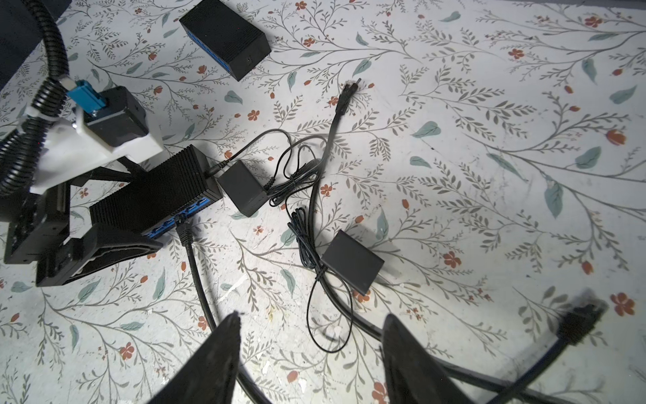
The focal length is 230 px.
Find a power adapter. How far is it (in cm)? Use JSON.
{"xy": [348, 258], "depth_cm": 20.5}
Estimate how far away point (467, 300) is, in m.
0.20
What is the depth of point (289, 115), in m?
0.30
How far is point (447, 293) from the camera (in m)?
0.21
